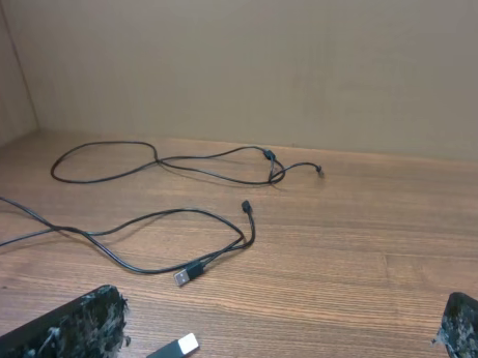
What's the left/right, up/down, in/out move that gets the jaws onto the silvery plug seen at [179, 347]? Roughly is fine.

Left by 84 mm, down by 156 mm and forward by 109 mm

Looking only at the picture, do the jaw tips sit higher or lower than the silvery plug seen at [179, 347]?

Higher

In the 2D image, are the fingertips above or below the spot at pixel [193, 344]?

Above

